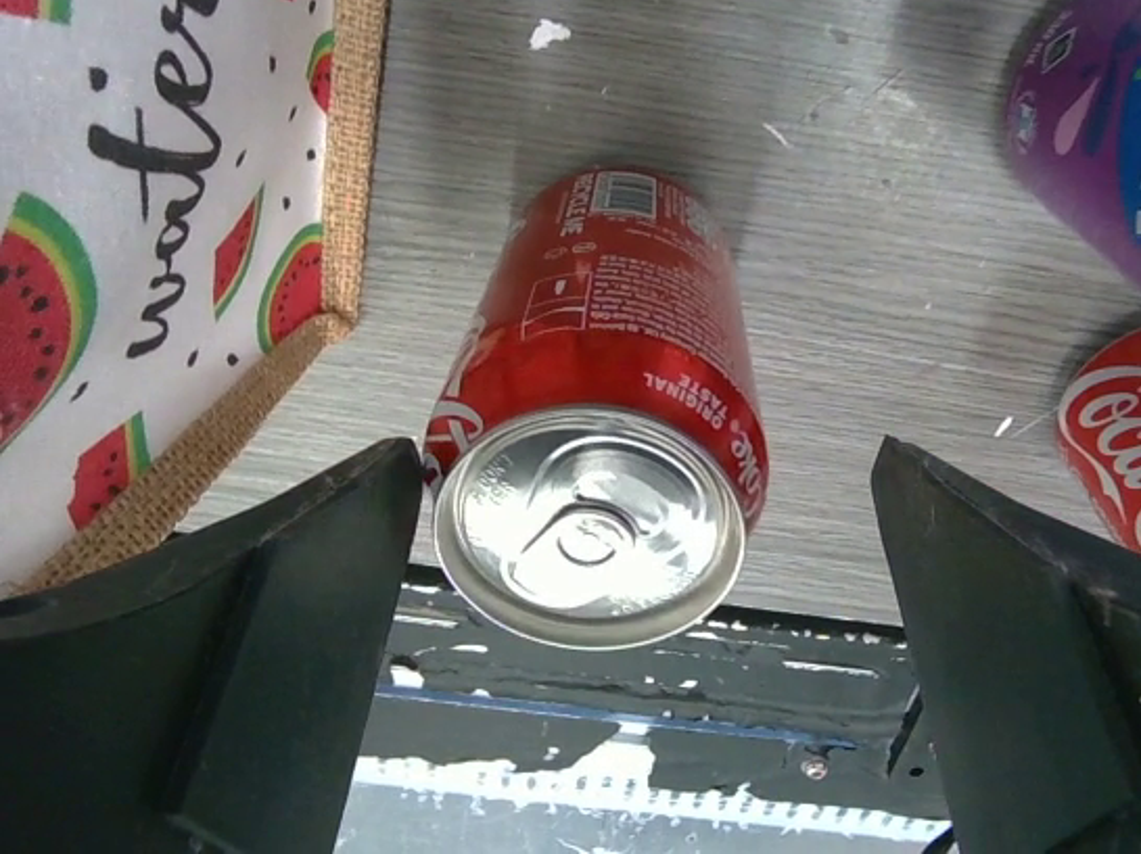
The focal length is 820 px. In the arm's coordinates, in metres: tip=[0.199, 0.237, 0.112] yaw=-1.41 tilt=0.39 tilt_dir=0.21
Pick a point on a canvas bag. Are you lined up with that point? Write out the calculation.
Canvas bag: at (189, 138)
Spot straight below the gripper: (645, 460)
Error right in the picture ≈ -0.078 m
Error up in the picture ≈ 0.054 m
Picture right, in the arm's axes = (cos(yaw), sin(yaw)) = (cos(-1.41), sin(-1.41)) = (0.160, -0.987)
Picture up, in the arm's axes = (-sin(yaw), cos(yaw)) = (0.987, 0.160)
Move = error right * picture right + error up * picture up = -0.078 * (0.160, -0.987) + 0.054 * (0.987, 0.160) = (0.041, 0.086) m
New position = tip + move = (0.199, 0.237) + (0.041, 0.086) = (0.240, 0.323) m
Distance to move = sqrt(0.041^2 + 0.086^2) = 0.095 m
Lined up (within 0.02 m)? 0.095 >= 0.02, so no
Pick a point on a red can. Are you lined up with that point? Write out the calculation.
Red can: at (600, 362)
Spot straight below the gripper: (645, 460)
Error right in the picture ≈ -0.006 m
Error up in the picture ≈ 0.023 m
Picture right, in the arm's axes = (cos(yaw), sin(yaw)) = (cos(-1.41), sin(-1.41)) = (0.160, -0.987)
Picture up, in the arm's axes = (-sin(yaw), cos(yaw)) = (0.987, 0.160)
Move = error right * picture right + error up * picture up = -0.006 * (0.160, -0.987) + 0.023 * (0.987, 0.160) = (0.022, 0.010) m
New position = tip + move = (0.199, 0.237) + (0.022, 0.010) = (0.221, 0.247) m
Distance to move = sqrt(0.022^2 + 0.010^2) = 0.024 m
Lined up (within 0.02 m)? 0.024 >= 0.02, so no
